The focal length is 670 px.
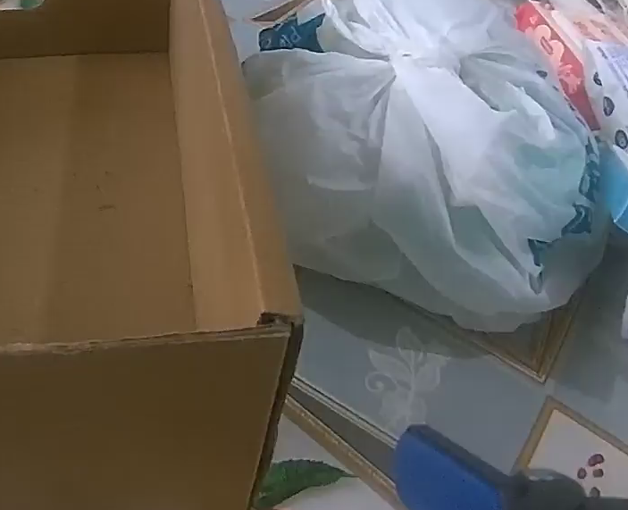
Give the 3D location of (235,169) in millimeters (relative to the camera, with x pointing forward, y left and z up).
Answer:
(211, 24, 27)

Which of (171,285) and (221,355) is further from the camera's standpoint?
(171,285)

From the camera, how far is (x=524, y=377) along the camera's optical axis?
314 millimetres

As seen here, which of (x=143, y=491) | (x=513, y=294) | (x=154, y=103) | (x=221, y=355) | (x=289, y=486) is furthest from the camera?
(x=154, y=103)

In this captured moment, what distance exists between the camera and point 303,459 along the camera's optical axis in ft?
0.856

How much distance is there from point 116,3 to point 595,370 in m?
0.392

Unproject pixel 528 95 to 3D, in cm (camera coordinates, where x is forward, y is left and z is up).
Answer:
(31.6, -10.8, 7.8)

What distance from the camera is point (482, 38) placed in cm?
33.7

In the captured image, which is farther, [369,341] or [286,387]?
[369,341]

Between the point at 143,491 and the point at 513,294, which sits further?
the point at 513,294

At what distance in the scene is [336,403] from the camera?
287 mm

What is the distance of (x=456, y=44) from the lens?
0.326m

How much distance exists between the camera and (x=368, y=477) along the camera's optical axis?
262 millimetres

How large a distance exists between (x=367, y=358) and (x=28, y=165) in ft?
0.739

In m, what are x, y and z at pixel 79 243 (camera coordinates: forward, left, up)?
(0.331, 0.119, 0.006)

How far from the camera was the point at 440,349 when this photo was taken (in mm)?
318

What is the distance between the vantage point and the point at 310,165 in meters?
0.306

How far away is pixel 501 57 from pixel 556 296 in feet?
0.407

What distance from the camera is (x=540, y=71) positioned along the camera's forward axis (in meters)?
0.360

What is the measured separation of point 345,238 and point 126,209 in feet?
0.408

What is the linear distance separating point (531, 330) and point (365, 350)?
0.306ft

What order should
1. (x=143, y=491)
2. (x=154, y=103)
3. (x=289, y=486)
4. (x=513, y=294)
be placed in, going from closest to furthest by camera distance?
1. (x=143, y=491)
2. (x=289, y=486)
3. (x=513, y=294)
4. (x=154, y=103)

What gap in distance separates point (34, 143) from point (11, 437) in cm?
26.2
